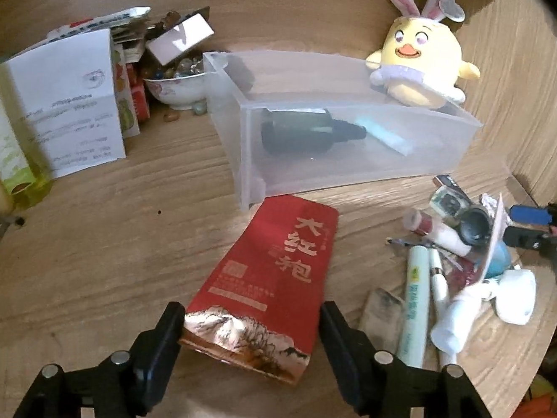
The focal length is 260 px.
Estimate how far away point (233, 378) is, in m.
0.113
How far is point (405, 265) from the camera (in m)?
0.154
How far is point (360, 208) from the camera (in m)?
0.186
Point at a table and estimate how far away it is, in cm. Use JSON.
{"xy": [93, 263], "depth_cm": 15.0}
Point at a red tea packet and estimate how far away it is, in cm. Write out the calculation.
Location: (273, 280)
Edges: (215, 267), (323, 299)
Size in the image = sqrt((323 - 215)^2 + (299 - 267)^2) = 113 px
Real size ≈ 5.5 cm
Depth = focal length * real size / size in the image = 260 * 5.5 / 113 = 12.7 cm
